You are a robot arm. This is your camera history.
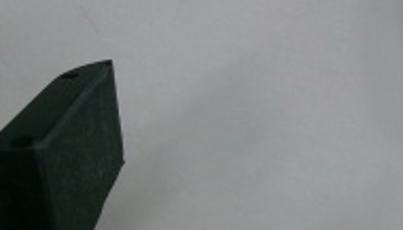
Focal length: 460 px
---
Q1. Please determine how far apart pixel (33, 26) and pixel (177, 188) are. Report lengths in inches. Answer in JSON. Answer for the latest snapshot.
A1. {"estimate_in": 2.7}

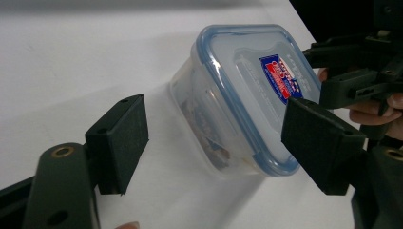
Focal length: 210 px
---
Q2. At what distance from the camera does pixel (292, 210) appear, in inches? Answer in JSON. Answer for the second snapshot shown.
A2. {"estimate_in": 6.8}

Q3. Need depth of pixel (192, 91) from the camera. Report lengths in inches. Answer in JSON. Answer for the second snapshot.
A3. {"estimate_in": 4.9}

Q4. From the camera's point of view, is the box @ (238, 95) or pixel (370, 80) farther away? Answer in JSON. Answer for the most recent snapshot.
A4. {"estimate": "pixel (370, 80)"}

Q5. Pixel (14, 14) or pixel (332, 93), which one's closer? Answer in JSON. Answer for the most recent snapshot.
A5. {"estimate": "pixel (14, 14)"}

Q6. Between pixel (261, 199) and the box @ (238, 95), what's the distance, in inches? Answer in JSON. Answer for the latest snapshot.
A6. {"estimate_in": 3.7}

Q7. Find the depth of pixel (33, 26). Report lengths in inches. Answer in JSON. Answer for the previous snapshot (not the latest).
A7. {"estimate_in": 5.9}

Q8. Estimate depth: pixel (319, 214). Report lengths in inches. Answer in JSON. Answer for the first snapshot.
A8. {"estimate_in": 6.0}

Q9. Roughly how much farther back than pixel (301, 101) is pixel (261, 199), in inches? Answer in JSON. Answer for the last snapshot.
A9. {"estimate_in": 2.4}

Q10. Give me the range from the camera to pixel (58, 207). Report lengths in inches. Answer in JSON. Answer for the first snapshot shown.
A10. {"estimate_in": 3.0}

